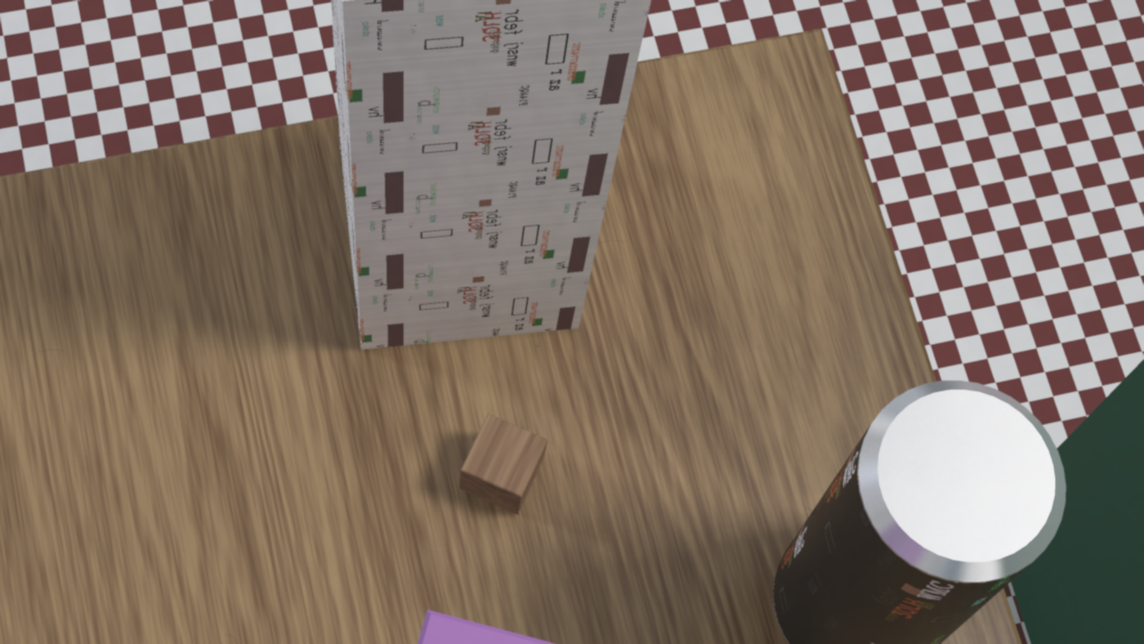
What is the depth value of the spot at <1065, 583> in centimeters? Leave out the unit.
146.2

What is the depth value of the cube at <502, 463> in centimeters? Leave out the unit.
61.6

What is the depth value of the can at <922, 521> in centimeters? Leave out the unit.
49.9

What is the depth value of the spot at <447, 199> in centimeters? Leave out the unit.
54.9

What is the depth value of the spot at <422, 280> in centimeters? Leave out the unit.
60.0

What is the depth value of the spot at <601, 243> in centimeters? Leave out the unit.
66.7

I need to know if the spot at <779, 592> is closer than 100 cm to the camera.
yes

